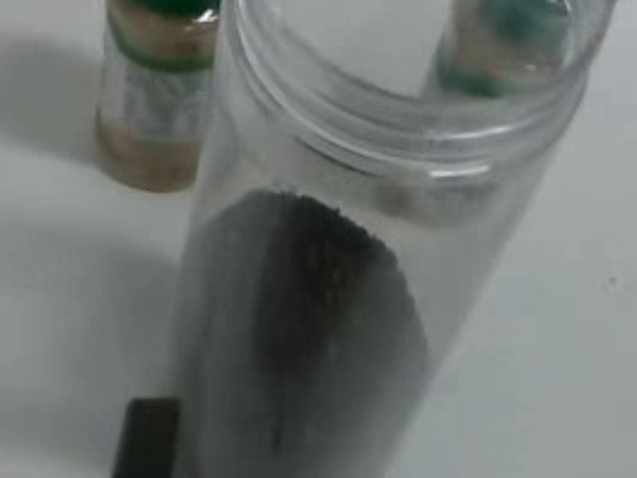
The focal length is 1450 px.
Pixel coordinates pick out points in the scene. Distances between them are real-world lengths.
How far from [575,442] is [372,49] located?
0.180 meters

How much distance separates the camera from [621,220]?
438mm

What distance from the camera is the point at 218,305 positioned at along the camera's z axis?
0.304 m

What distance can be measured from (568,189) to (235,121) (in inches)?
8.11

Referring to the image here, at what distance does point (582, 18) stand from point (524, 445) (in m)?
0.174

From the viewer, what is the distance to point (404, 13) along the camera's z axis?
0.834 ft

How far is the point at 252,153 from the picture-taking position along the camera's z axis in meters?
0.256

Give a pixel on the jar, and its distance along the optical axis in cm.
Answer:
(365, 216), 25.6 cm

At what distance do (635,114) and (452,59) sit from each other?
0.218 m

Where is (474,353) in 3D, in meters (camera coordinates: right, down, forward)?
(0.043, 0.032, 0.407)

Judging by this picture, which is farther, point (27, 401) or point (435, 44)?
point (27, 401)

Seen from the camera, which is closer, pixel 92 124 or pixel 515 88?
pixel 515 88

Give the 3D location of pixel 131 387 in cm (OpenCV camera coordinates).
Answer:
(-5.0, 4.0, 38.6)

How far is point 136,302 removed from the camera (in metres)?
0.399

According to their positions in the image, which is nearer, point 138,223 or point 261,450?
point 261,450

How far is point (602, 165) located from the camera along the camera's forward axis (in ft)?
1.468

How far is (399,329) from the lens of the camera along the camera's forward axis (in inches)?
11.67

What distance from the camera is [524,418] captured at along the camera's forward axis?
1.312ft
